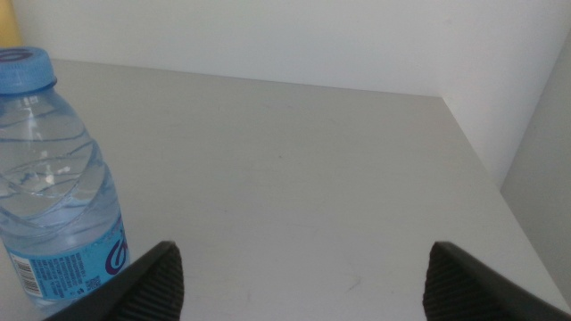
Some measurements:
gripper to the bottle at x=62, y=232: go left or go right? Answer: left
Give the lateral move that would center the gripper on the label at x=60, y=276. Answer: 5.2 in left
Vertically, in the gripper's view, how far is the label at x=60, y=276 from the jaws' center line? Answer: 2.6 in down
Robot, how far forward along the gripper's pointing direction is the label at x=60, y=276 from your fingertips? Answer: roughly 3.5 in
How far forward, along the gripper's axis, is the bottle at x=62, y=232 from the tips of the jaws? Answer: roughly 3.3 in
